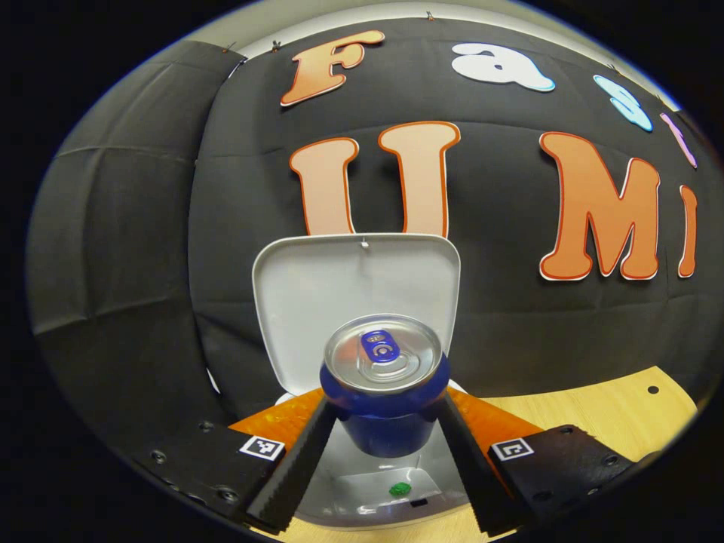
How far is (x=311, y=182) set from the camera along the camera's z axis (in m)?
0.463

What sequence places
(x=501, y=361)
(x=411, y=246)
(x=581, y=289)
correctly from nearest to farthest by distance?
(x=411, y=246) → (x=581, y=289) → (x=501, y=361)

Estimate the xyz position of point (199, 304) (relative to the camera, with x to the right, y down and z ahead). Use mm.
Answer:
(-488, 107, 597)

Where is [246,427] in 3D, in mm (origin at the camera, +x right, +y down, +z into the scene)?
(-56, 81, 80)

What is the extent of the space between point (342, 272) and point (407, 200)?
0.239 meters

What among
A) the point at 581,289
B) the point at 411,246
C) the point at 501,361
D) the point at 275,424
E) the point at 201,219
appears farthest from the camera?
the point at 201,219

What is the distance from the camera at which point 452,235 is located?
391 mm

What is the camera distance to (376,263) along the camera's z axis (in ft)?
0.750

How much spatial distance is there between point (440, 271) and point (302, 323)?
0.154m

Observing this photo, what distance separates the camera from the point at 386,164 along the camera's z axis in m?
0.402

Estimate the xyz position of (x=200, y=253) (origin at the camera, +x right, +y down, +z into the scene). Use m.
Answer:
(-0.458, -0.057, 0.573)

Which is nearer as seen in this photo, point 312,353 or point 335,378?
point 335,378

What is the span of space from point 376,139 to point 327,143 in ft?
0.344

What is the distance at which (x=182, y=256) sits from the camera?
55.8 centimetres

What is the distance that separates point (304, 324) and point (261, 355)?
0.479m

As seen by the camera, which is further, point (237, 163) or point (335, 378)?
point (237, 163)

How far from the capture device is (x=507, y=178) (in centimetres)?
32.9

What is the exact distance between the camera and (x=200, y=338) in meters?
0.584

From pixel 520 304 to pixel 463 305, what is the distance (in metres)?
0.116

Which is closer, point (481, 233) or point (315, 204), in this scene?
point (481, 233)

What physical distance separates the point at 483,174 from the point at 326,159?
302mm

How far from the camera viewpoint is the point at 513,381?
0.443 metres

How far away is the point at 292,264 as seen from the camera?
22.9cm
